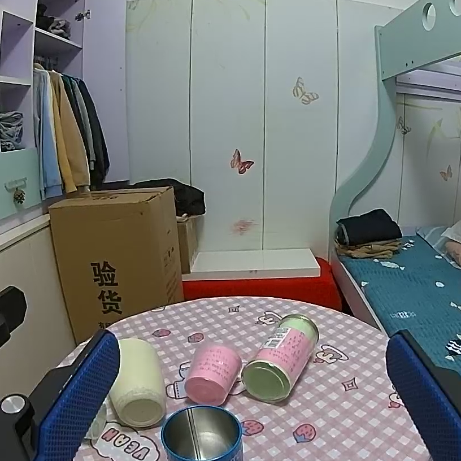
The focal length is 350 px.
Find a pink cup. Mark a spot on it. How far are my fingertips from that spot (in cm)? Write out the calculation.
Where the fingertips would meet: pixel (252, 334), depth: about 12.9 cm
Pink cup: pixel (213, 372), depth: about 41.6 cm
Forward = object depth - fingertip depth = 41.6 - 12.9 = 28.7 cm
Right of the fingertips: about -4.7 cm
Down from the fingertips: about 13.3 cm
Straight-line distance = sqrt(forward^2 + right^2 + down^2) = sqrt(28.7^2 + (-4.7)^2 + 13.3^2) = 32.0 cm
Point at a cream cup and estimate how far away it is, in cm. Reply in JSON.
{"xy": [137, 390], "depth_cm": 36.1}
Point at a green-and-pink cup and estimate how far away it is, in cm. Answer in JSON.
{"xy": [281, 364], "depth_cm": 41.5}
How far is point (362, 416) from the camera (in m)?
0.387
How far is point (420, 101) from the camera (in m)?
1.725
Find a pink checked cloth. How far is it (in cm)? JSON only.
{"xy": [340, 435], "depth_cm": 35.9}
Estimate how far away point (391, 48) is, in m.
1.476
